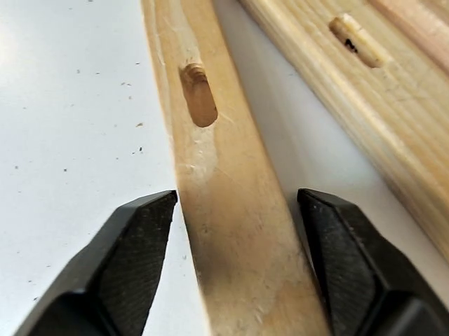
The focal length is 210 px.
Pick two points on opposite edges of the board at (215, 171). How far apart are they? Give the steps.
True size ≈ 4.0 cm
Edges: (177, 180), (268, 159)
Apparent size = √((268 − 177)² + (180 − 159)²) = 93 px
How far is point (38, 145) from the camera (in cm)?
11.8
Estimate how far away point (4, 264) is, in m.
0.10
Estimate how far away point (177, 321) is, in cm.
8.7
